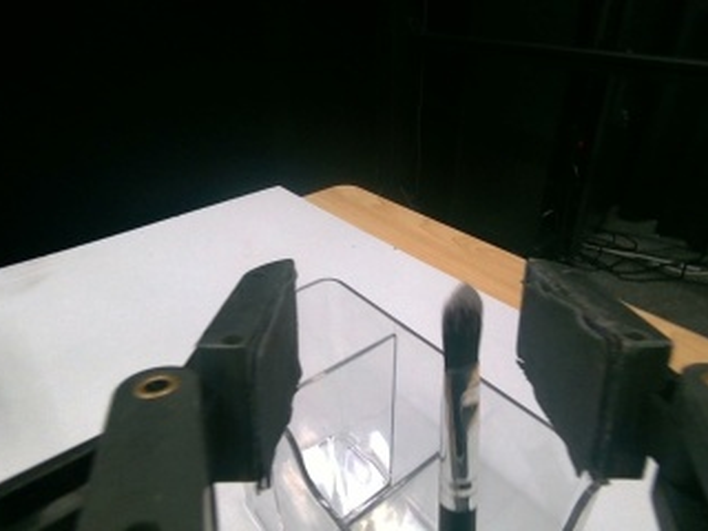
does the camera sit more than 0.1 meters from the organizer at pixel (341, 441)
(A) No
(B) Yes
(B)
Tell me which of point (421, 282) and point (653, 63) is more distant from the lens.
(A) point (653, 63)
(B) point (421, 282)
(A)
Who's farther from the camera here, point (574, 355) or point (425, 189)?
(A) point (574, 355)
(B) point (425, 189)
(B)
